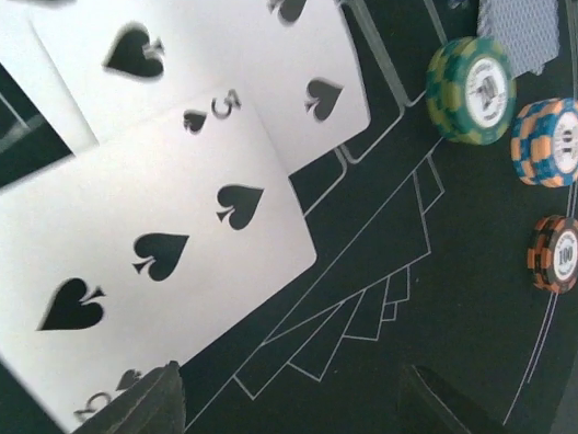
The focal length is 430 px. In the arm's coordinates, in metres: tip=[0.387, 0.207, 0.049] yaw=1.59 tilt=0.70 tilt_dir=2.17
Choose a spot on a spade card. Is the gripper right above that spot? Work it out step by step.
Spade card: at (110, 264)
Where the gripper would land: (219, 344)
Offset right in the image: about -0.030 m
Offset up in the image: about 0.027 m
Image right, in the arm's axes = (cos(yaw), sin(yaw)) = (cos(1.59), sin(1.59)) = (-0.019, 1.000)
Image up, in the arm's axes = (-sin(yaw), cos(yaw)) = (-1.000, -0.019)
Move = offset right * image right + offset up * image up = -0.030 * (-0.019, 1.000) + 0.027 * (-1.000, -0.019) = (-0.026, -0.031) m
Goal = tip + move = (0.387, 0.207) + (-0.026, -0.031) = (0.361, 0.176) m
Distance to move = sqrt((-0.026)^2 + (-0.031)^2) = 0.040 m
Lined up (within 0.02 m)? 0.040 >= 0.02, so no
